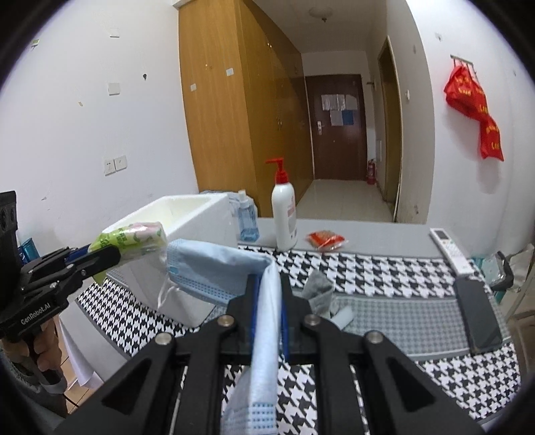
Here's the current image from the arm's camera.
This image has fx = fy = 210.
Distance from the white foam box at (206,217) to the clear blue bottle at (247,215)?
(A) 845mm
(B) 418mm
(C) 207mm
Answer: C
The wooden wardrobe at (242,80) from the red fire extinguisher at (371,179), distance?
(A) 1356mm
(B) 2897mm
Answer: B
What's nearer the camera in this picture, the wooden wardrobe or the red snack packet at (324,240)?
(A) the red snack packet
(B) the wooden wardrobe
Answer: A
